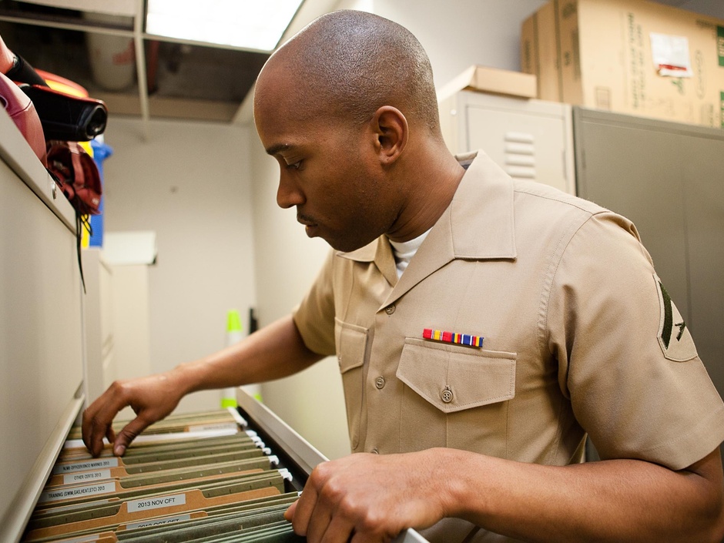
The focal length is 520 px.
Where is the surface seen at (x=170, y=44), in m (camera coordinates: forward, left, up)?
(2.81, 1.03, 1.23)

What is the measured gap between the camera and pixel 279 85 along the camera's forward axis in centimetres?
85

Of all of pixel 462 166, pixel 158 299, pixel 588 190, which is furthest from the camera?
pixel 158 299

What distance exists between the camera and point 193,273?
11.3 ft

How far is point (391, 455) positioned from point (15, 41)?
10.0 ft

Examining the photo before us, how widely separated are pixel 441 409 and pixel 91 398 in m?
0.98

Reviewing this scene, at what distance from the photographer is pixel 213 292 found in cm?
350

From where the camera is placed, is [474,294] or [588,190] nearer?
[474,294]

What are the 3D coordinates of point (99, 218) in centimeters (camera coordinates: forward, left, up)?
(183, 92, 19)

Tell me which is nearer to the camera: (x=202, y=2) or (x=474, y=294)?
(x=474, y=294)

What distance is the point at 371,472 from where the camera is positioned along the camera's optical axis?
550mm

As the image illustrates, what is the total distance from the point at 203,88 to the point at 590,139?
96.5 inches

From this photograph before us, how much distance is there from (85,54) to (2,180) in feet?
9.04

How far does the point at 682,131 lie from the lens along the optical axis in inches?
73.4

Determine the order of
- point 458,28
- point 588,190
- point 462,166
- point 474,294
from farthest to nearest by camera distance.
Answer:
point 458,28 → point 588,190 → point 462,166 → point 474,294

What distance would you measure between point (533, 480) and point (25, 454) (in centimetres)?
57

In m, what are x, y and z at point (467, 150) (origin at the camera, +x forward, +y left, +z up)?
(1.56, -0.32, 0.36)

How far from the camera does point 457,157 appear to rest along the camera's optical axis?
42.1 inches

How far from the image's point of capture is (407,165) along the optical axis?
0.90 m

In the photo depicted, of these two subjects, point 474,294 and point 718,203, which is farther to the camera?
point 718,203

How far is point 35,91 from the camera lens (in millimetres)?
865

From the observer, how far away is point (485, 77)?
1554mm

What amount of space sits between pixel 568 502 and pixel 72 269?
95 centimetres
